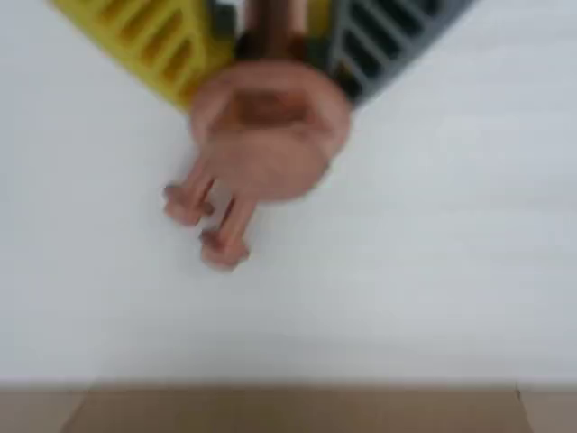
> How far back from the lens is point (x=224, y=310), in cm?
Approximately 28.3 cm
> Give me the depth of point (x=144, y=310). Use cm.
Approximately 28.5 cm
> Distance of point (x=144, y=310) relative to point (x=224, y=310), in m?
Approximately 0.056 m
